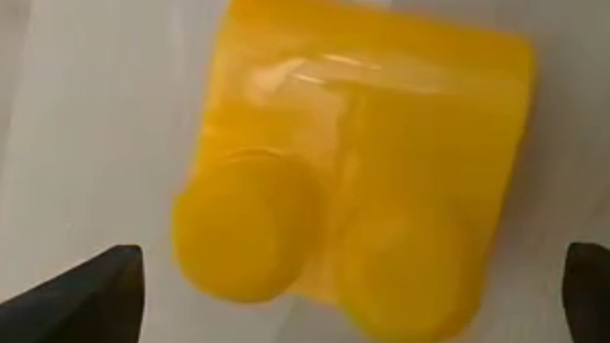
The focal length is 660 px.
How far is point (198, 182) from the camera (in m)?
0.127
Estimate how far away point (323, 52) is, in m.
0.128
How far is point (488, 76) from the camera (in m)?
0.123
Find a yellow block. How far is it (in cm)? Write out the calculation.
Location: (337, 209)
Edges: (203, 126), (502, 202)
Span in pixels = sqrt((502 - 203)**2 + (202 - 126)**2) = 309 px
Actual span ~ 6.1 cm
Depth = focal length * actual span / span in pixels = 660 * 6.1 / 309 = 13.0 cm
